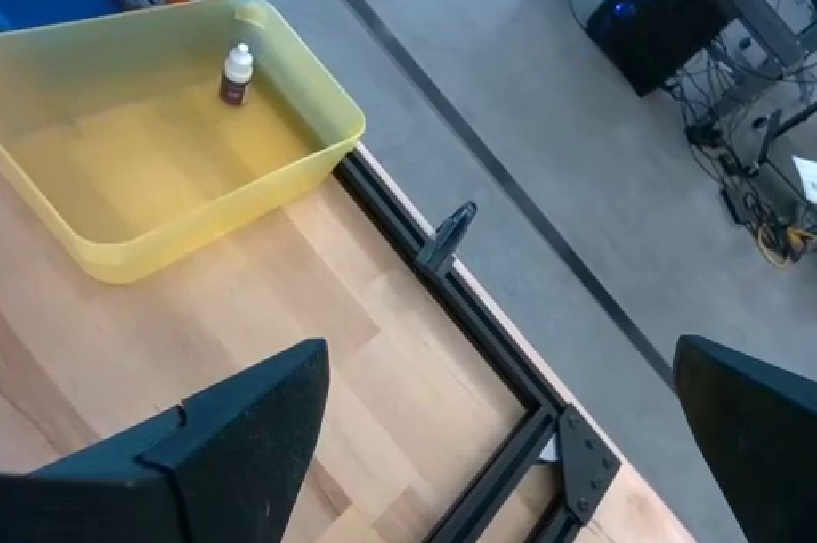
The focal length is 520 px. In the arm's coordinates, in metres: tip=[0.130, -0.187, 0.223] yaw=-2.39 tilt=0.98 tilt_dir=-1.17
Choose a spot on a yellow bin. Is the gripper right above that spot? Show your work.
Yellow bin: pixel (146, 166)
Spot straight below the gripper: (293, 496)
Gap right in the image ≈ -0.123 m
Gap up in the image ≈ 0.185 m
Image right, in the arm's axes = (cos(yaw), sin(yaw)) = (cos(-2.39), sin(-2.39)) = (-0.731, -0.683)
Image up, in the arm's axes = (-sin(yaw), cos(yaw)) = (0.683, -0.731)
Move = gap right * image right + gap up * image up = -0.123 * (-0.731, -0.683) + 0.185 * (0.683, -0.731) = (0.216, -0.051) m
Goal = tip + move = (0.130, -0.187) + (0.216, -0.051) = (0.346, -0.238) m
Distance to move = sqrt(0.216^2 + (-0.051)^2) = 0.222 m
Lined up (within 0.02 m)? 0.222 >= 0.02, so no
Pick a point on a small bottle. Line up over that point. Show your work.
Small bottle: pixel (239, 69)
Spot straight below the gripper: (293, 496)
Gap right in the image ≈ -0.087 m
Gap up in the image ≈ 0.257 m
Image right, in the arm's axes = (cos(yaw), sin(yaw)) = (cos(-2.39), sin(-2.39)) = (-0.731, -0.683)
Image up, in the arm's axes = (-sin(yaw), cos(yaw)) = (0.683, -0.731)
Move = gap right * image right + gap up * image up = -0.087 * (-0.731, -0.683) + 0.257 * (0.683, -0.731) = (0.239, -0.128) m
Goal = tip + move = (0.130, -0.187) + (0.239, -0.128) = (0.369, -0.315) m
Distance to move = sqrt(0.239^2 + (-0.128)^2) = 0.271 m
Already lined up (within 0.02 m)? 0.271 >= 0.02, so no
